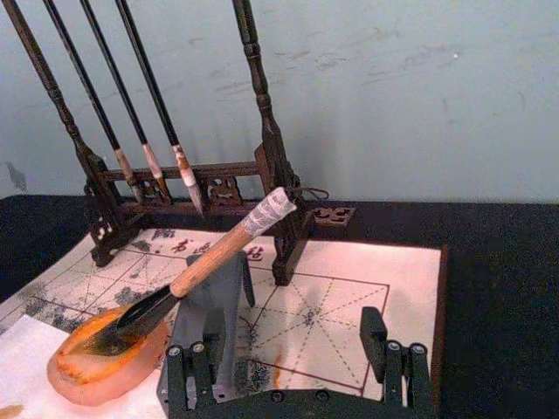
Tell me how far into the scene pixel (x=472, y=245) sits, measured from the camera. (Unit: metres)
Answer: 0.32 metres
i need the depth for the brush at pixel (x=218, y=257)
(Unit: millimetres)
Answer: 213 millimetres
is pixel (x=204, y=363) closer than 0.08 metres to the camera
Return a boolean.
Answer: false
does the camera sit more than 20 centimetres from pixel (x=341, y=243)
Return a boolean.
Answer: true
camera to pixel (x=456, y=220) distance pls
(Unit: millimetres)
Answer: 354 millimetres
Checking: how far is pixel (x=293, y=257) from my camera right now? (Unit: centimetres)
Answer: 34 centimetres
